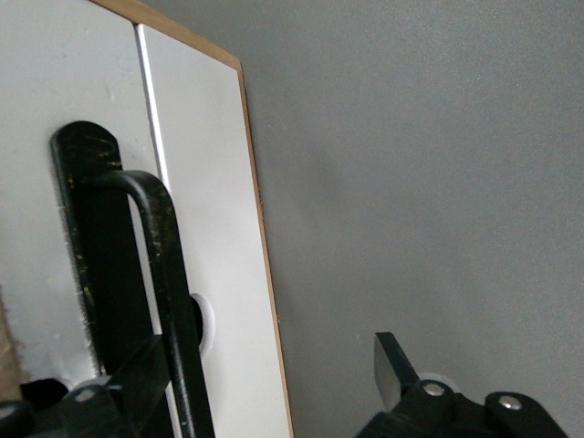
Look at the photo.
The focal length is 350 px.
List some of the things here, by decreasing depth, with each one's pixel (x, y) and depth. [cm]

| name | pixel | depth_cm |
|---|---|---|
| white wooden cabinet | [172, 100] | 19.7 |
| black metal door handle | [94, 184] | 13.6 |

